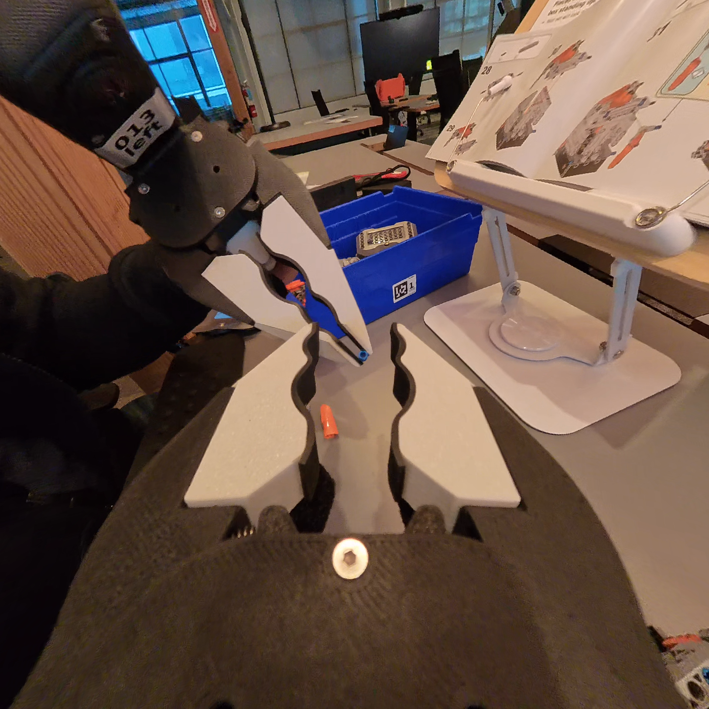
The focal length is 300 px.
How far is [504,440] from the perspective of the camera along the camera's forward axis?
0.08m

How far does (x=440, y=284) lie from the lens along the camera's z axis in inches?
18.00

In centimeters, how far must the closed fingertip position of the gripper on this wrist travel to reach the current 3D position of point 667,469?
26.8

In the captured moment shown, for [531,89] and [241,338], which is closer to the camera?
[531,89]

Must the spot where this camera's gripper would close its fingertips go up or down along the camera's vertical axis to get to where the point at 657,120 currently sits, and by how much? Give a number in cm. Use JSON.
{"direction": "up", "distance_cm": 12.0}

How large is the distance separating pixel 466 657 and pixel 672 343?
419mm

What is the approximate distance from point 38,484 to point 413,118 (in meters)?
5.31

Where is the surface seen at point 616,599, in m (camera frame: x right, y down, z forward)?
(0.043, 0.040, 0.049)

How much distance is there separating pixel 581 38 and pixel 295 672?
1.214 feet

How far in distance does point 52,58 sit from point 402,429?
14.8 centimetres

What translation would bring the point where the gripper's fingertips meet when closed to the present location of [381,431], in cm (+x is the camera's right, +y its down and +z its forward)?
(2.6, 9.0, 14.0)

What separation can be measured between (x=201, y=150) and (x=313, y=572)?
0.20m

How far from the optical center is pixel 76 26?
8.6 cm

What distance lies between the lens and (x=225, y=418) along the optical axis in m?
0.08

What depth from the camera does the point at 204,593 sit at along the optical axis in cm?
4.5

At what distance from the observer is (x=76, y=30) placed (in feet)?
0.28

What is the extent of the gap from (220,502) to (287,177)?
167 millimetres

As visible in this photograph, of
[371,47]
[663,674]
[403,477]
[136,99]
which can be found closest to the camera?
[663,674]

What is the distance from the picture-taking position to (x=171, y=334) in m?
0.32

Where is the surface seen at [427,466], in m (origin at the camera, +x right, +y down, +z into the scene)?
(0.017, 0.026, 0.069)

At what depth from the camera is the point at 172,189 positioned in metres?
0.16

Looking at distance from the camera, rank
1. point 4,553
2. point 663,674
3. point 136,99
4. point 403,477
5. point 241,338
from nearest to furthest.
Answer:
point 663,674, point 403,477, point 136,99, point 4,553, point 241,338

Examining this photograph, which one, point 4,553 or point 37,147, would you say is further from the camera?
point 37,147

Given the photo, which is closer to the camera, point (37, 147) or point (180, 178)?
point (180, 178)

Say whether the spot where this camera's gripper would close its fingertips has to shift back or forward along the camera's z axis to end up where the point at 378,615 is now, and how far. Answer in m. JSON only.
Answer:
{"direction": "back", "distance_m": 0.109}

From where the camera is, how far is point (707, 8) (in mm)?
166

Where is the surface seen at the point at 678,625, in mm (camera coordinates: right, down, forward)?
(182, 152, 167)
